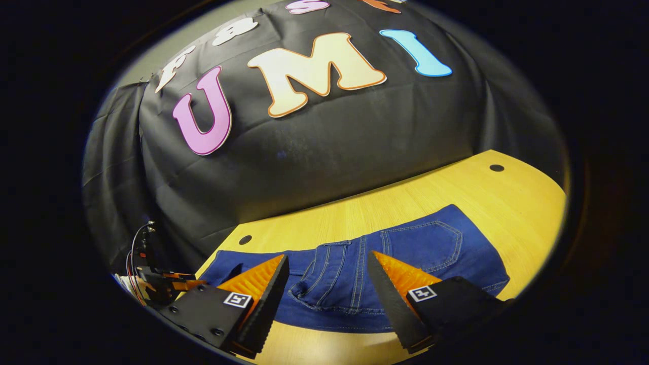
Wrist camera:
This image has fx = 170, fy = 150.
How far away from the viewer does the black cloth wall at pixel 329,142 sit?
about 43.7 centimeters
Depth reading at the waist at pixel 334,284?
about 19.3 centimeters
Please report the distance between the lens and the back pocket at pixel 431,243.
about 18.9 centimeters
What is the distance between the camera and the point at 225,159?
about 46.2 centimeters
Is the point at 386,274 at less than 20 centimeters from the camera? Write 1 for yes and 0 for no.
1
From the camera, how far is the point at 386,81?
about 35.1 centimeters
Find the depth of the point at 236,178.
about 49.2 centimeters
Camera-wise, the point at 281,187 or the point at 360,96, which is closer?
the point at 360,96
